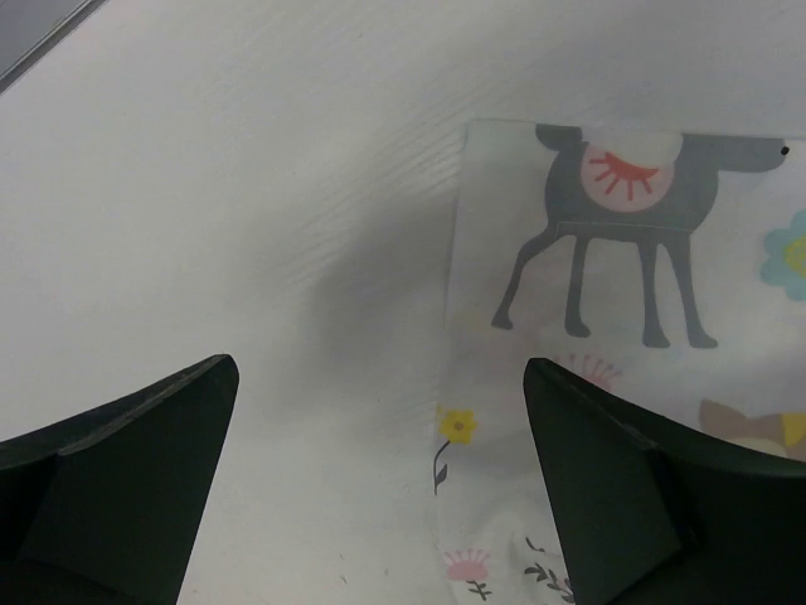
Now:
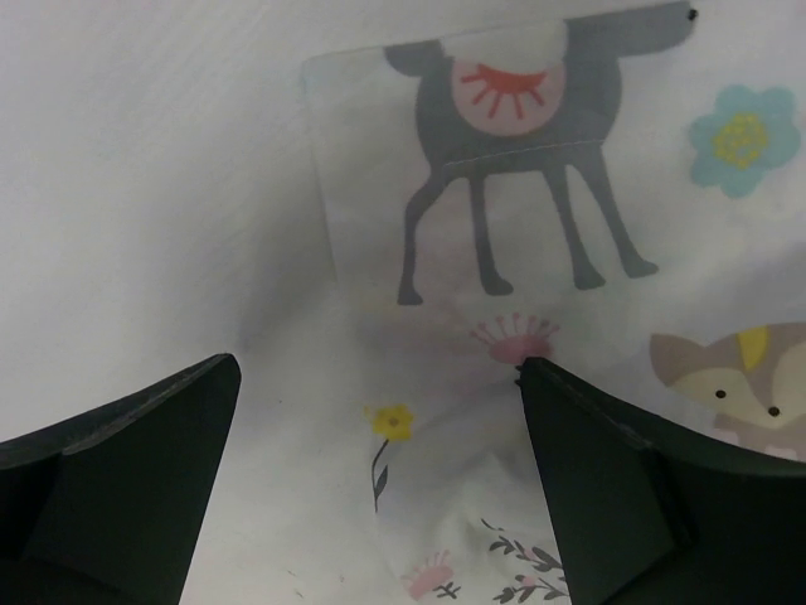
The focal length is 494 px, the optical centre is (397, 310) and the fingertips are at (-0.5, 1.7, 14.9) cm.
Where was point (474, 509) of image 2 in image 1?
[521, 524]
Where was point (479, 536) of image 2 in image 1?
[518, 555]
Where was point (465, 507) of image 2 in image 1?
[513, 518]
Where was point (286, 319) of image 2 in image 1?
[398, 320]
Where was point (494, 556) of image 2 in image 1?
[527, 579]
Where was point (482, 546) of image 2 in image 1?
[519, 566]
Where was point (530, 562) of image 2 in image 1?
[560, 592]
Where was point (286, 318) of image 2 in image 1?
[398, 319]
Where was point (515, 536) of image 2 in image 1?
[551, 563]
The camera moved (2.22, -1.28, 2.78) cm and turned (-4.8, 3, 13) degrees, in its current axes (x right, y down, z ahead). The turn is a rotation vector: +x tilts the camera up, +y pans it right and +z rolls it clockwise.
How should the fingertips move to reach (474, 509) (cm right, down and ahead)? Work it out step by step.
Match in image 1: (521, 524)
Lens distortion: small
Corrected for the turn = (521, 524) rotated by (4.8, -3, -13) degrees = (529, 446)
Disparity in y = 446 - 509 = -63 px
Pixels from centre = 446 - 310 = 136 px
Depth = (focal length * move down - pixels from centre * move ahead) / disparity = (494 * (-1.28) - 136 * 2.78) / (-63) = (-632.32 - 378.08) / (-63) = -1010.4 / (-63) = 16.0 cm
Right of the camera = (x - centre x) * depth / focal length = (474 - 397) * 16.0 / 494 = 2.5 cm
Down from the camera = (y - centre y) * depth / focal length = (509 - 310) * 16.0 / 494 = 6.4 cm
From the fingertips = (right, down, depth) - fingertips = (2.5, 6.4, 16.0) - (-0.5, 1.7, 14.9) = (3.0, 4.7, 1.1) cm
Between the fingers? no
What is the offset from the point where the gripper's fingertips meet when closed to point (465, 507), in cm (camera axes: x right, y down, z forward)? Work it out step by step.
Match in image 1: (513, 518)
Lens distortion: small
Corrected for the turn = (513, 518) rotated by (4.8, -3, -13) degrees = (521, 442)
Disparity in y = 442 - 507 = -65 px
Pixels from centre = 442 - 310 = 132 px
Depth = (focal length * move down - pixels from centre * move ahead) / disparity = (494 * (-1.28) - 132 * 2.78) / (-65) = (-632.32 - 366.96) / (-65) = -999.28 / (-65) = 15.4 cm
Right of the camera = (x - centre x) * depth / focal length = (465 - 397) * 15.4 / 494 = 2.1 cm
Down from the camera = (y - centre y) * depth / focal length = (507 - 310) * 15.4 / 494 = 6.1 cm
From the fingertips = (right, down, depth) - fingertips = (2.1, 6.1, 15.4) - (-0.5, 1.7, 14.9) = (2.6, 4.4, 0.5) cm
Between the fingers? no
